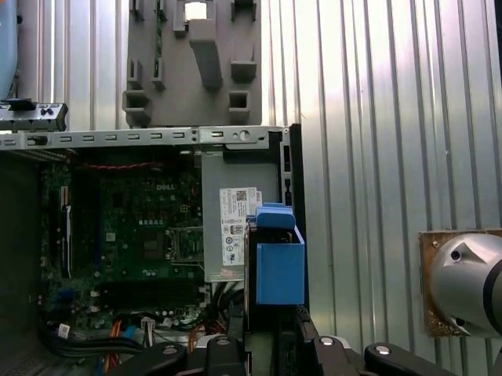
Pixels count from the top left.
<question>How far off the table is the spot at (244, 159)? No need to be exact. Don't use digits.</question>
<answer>Sixteen centimetres</answer>
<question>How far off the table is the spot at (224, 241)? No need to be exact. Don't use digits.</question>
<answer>Sixteen centimetres</answer>
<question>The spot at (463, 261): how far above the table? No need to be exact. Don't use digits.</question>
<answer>Five centimetres</answer>
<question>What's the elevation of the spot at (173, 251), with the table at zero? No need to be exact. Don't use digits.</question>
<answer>Two centimetres</answer>
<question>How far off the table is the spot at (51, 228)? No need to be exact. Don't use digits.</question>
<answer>Two centimetres</answer>
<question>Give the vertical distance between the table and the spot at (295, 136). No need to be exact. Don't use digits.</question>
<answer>Seventeen centimetres</answer>
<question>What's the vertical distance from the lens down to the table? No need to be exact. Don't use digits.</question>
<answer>Forty-seven centimetres</answer>
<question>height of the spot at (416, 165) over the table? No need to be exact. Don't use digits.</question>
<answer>Zero centimetres</answer>
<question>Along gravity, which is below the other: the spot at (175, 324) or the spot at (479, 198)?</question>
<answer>The spot at (479, 198)</answer>
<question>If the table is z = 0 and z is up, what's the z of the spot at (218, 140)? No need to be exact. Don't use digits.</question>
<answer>Seventeen centimetres</answer>
